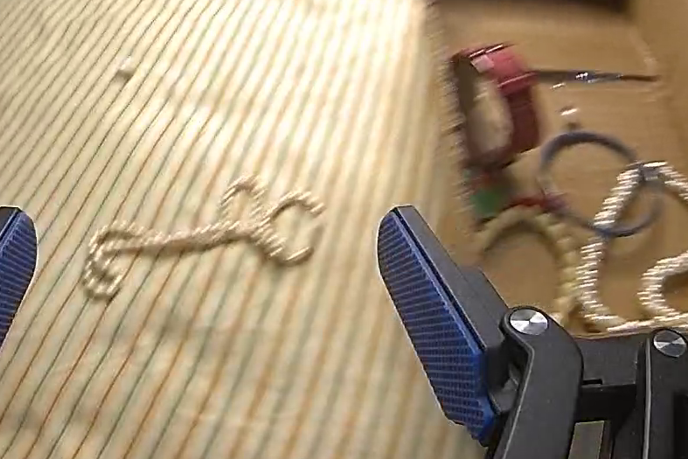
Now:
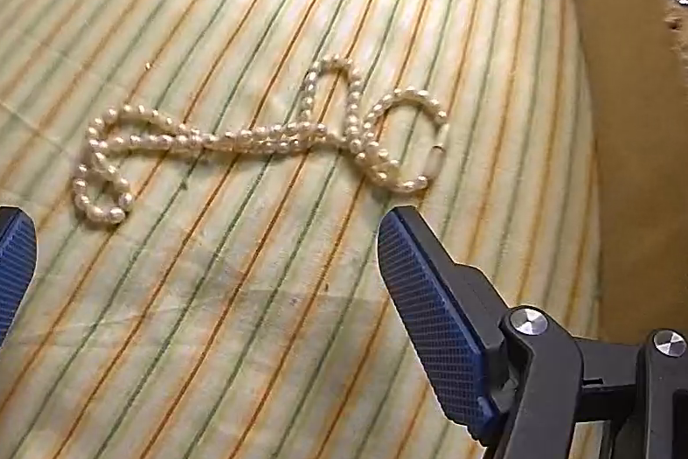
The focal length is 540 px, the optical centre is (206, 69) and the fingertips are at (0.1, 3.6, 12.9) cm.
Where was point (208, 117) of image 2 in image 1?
[164, 227]
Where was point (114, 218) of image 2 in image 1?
[110, 292]
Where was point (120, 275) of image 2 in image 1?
[116, 326]
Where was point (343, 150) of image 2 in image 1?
[250, 238]
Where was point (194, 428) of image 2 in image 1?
[168, 414]
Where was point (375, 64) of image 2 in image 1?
[273, 178]
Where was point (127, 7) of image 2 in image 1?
[108, 158]
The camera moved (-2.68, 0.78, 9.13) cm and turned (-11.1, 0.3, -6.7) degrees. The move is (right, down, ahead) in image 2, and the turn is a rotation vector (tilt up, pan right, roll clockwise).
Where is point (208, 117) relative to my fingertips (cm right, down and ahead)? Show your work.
In image 1: (164, 227)
Lens distortion: small
With the camera's turn undone = (164, 227) rotated by (11.1, -0.3, 6.7) degrees = (151, 113)
Shift in x = 151 - 208 = -57 px
Pixels from centre = 151 - 206 = -55 px
Depth = (focal length × move right - pixels from centre × move ahead) / shift = (540 × (-2.68) - (-55) × 9.13) / (-57) = (-1447.2 - (-502.15)) / (-57) = -945.05 / (-57) = 16.6 cm
Right of the camera = (x - centre x) × depth / focal length = (208 - 206) × 16.6 / 540 = 0.1 cm
Down from the camera = (y - centre y) × depth / focal length = (117 - 69) × 16.6 / 540 = 1.5 cm
From the fingertips = (right, down, depth) - fingertips = (0.1, 1.5, 16.6) - (0.1, 3.6, 12.9) = (0.0, -2.1, 3.7) cm
Would the fingertips close on that exact spot? no
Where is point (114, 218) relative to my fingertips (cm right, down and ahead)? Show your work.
In image 1: (110, 292)
Lens distortion: too large to triangulate
Depth by eye ≈ 14.0 cm
Right of the camera ≈ -2.5 cm
Down from the camera ≈ 4.0 cm
From the fingertips = (right, down, depth) - fingertips = (-2.5, 4.0, 14.0) - (0.1, 3.6, 12.9) = (-2.6, 0.4, 1.1) cm
Would the fingertips close on that exact spot? maybe
